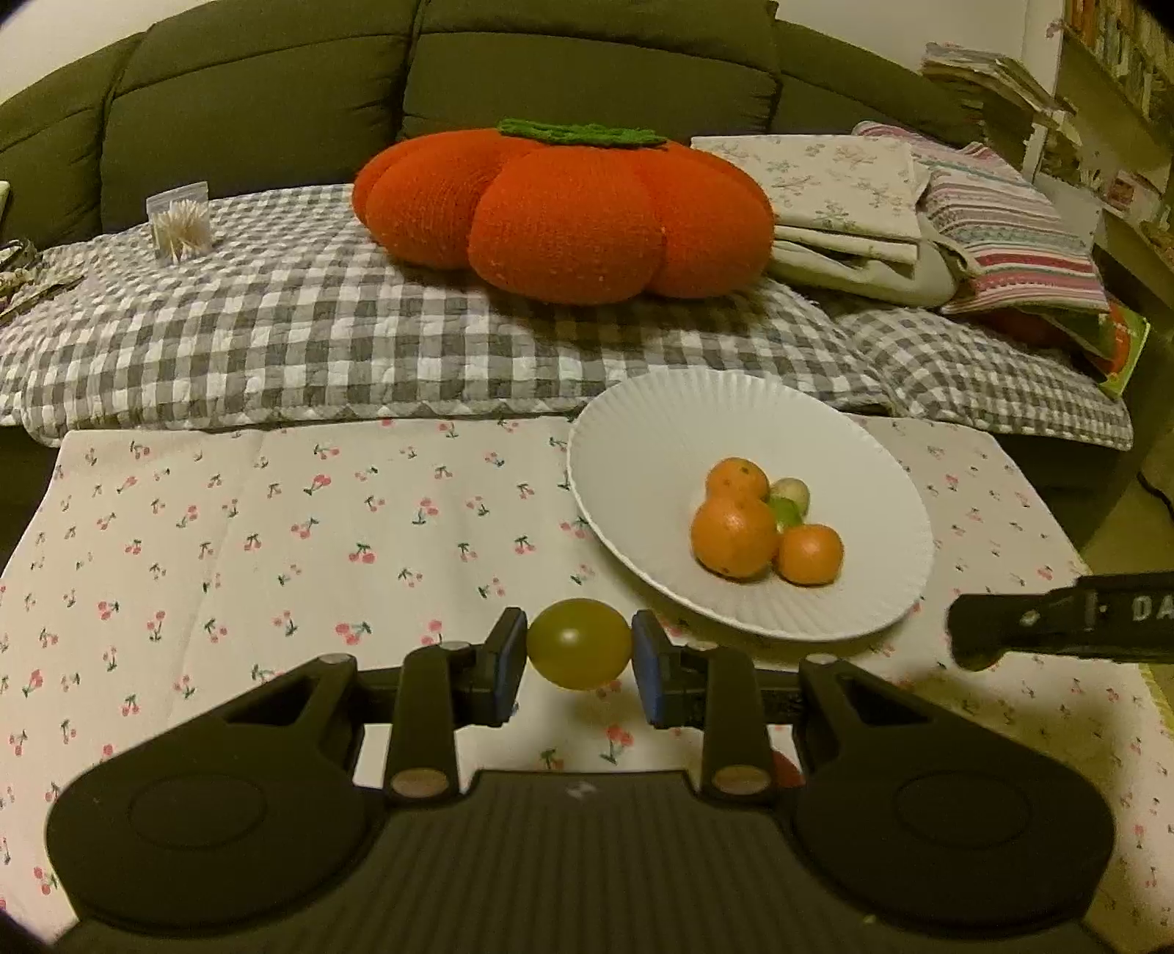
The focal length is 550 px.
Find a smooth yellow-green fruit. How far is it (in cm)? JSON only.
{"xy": [580, 644], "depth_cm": 14.4}
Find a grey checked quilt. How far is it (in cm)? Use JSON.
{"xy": [294, 338], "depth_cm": 32.5}
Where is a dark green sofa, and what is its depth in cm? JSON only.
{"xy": [257, 89], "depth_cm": 56.1}
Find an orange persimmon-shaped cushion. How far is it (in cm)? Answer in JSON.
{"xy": [566, 213], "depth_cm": 31.1}
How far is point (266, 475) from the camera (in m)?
0.30
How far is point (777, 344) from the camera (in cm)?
40.7
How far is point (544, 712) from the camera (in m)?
0.21
